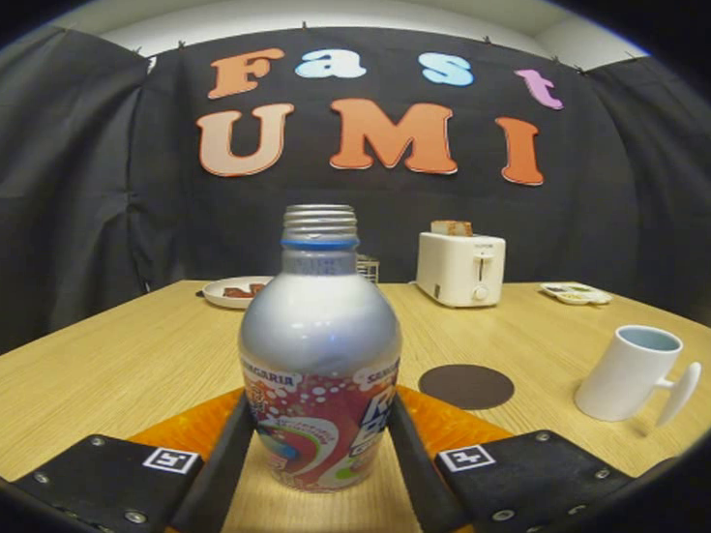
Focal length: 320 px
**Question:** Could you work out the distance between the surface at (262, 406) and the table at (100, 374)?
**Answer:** 9.4 in.

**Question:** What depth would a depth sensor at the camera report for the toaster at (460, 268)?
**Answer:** 19.6 in.

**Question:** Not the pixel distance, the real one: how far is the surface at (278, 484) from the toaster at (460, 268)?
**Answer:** 17.5 in.

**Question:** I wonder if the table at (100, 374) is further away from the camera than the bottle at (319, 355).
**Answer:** Yes.

